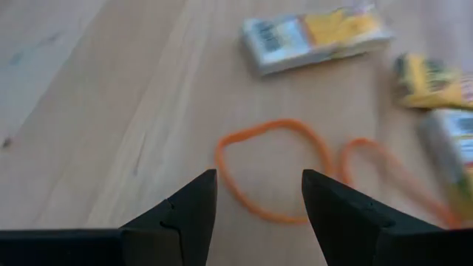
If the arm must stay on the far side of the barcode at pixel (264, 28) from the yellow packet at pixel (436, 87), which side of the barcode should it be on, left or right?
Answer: left
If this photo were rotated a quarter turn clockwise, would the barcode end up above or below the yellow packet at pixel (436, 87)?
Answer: above
